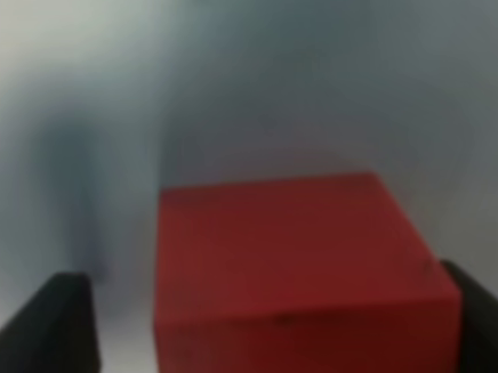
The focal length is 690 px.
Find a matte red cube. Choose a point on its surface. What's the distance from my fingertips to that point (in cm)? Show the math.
Where the fingertips would meet: at (237, 300), depth ≈ 12.0 cm
Matte red cube: at (295, 275), depth ≈ 9.8 cm
Forward = object depth - fingertip depth = 9.8 - 12.0 = -2.2 cm
Right of the fingertips ≈ 0.8 cm
Down from the fingertips ≈ -0.9 cm
Distance = sqrt(forward^2 + right^2 + down^2) = sqrt((-2.2)^2 + 0.8^2 + (-0.9)^2) = 2.5 cm
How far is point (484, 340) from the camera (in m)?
0.090
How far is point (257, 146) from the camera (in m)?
0.127
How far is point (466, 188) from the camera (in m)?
0.132
